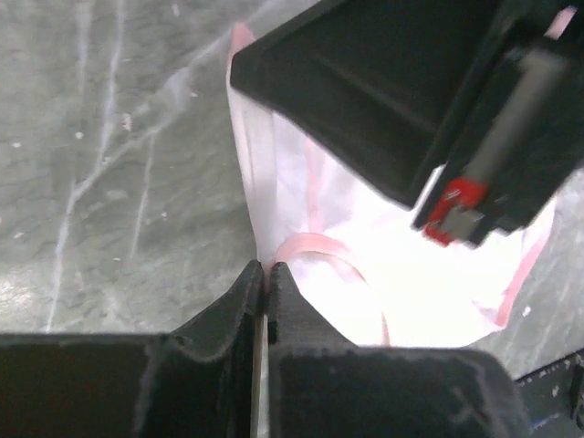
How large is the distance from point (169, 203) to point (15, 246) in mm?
66

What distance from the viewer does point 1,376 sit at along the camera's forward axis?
0.104 ft

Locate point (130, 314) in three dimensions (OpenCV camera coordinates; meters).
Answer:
(-0.080, 0.047, 0.192)

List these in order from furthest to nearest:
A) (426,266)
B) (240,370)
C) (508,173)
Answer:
(426,266) > (508,173) > (240,370)

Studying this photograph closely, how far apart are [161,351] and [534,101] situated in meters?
0.082

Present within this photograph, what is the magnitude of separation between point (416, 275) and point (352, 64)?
190 mm

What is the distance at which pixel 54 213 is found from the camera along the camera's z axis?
16.6cm

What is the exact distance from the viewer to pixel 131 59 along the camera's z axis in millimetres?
165

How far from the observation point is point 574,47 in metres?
0.073

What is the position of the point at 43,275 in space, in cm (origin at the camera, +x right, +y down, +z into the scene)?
(-11.0, 2.5, 17.0)

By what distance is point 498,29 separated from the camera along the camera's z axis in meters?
0.080

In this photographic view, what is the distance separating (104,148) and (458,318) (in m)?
0.266

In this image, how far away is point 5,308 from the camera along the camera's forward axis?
167 mm

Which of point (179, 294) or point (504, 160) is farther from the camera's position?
point (179, 294)

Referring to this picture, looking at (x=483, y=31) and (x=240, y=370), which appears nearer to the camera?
(x=240, y=370)

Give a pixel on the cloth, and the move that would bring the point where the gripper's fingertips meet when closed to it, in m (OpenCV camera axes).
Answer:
(375, 292), offset (0.063, 0.029, 0.107)

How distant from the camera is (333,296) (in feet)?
0.791

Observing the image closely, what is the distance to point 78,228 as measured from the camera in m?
0.172
